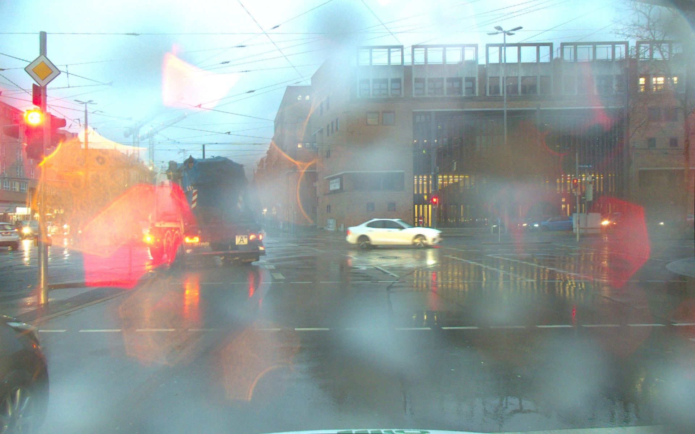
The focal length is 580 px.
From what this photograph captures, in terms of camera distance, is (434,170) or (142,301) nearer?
(142,301)

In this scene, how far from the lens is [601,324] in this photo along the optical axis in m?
8.58

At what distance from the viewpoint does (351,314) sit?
30.2 feet

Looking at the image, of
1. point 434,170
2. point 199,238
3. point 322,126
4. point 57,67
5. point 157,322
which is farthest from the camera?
point 322,126

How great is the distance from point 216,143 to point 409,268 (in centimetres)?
1297

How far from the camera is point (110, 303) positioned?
407 inches

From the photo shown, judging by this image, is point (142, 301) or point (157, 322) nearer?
point (142, 301)

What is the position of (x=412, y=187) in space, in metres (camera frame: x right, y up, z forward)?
(6.74, 2.81, 66.54)

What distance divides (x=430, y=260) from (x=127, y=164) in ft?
63.8

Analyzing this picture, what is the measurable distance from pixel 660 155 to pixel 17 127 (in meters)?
68.4

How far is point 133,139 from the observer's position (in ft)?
35.9

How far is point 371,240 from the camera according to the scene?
28917 mm

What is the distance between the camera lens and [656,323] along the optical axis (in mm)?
8580

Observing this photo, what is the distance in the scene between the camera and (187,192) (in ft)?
61.2

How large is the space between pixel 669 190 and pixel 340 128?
37699mm

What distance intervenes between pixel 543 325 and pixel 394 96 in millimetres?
60168

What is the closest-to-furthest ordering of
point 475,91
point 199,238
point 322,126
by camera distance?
1. point 199,238
2. point 475,91
3. point 322,126

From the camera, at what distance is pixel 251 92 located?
21.0m

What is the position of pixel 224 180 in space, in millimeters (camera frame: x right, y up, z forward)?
(-4126, 1009, 18674)

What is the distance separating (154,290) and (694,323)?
965cm

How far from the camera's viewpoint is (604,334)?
25.4 feet

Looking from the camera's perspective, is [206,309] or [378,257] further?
[378,257]

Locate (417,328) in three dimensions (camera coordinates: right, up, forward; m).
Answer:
(0.88, -1.51, 8.06)
